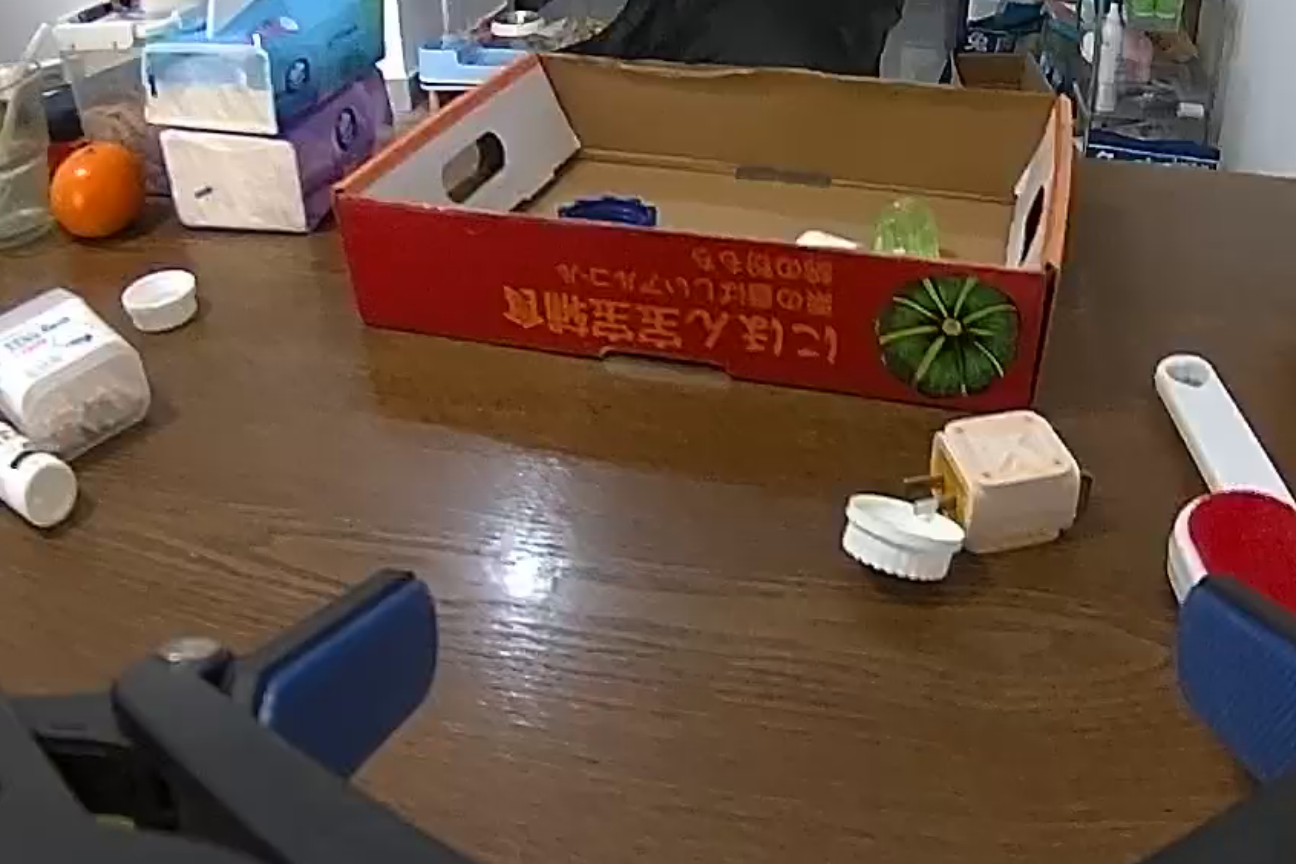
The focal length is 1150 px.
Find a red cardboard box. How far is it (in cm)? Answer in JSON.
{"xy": [454, 227], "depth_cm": 48.4}
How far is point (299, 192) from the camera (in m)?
0.604
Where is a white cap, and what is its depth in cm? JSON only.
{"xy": [904, 538], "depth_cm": 36.7}
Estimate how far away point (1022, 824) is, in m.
0.298
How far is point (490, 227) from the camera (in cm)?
48.0
